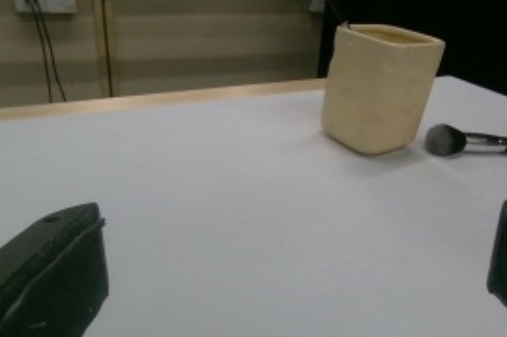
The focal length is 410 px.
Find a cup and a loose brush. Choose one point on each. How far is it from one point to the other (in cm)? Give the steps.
Cup: pixel (378, 85), depth ≈ 35.7 cm
Loose brush: pixel (492, 141), depth ≈ 42.6 cm
Difference across the image ≈ 14.7 cm
Depth difference = 42.6 − 35.7 = 6.9 cm
Straight-line distance = √(difference across the image² + depth difference²) = √(14.7² + 6.9²) = 16.2 cm
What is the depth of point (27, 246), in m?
0.071
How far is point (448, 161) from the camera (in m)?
0.408
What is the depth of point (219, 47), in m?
1.649
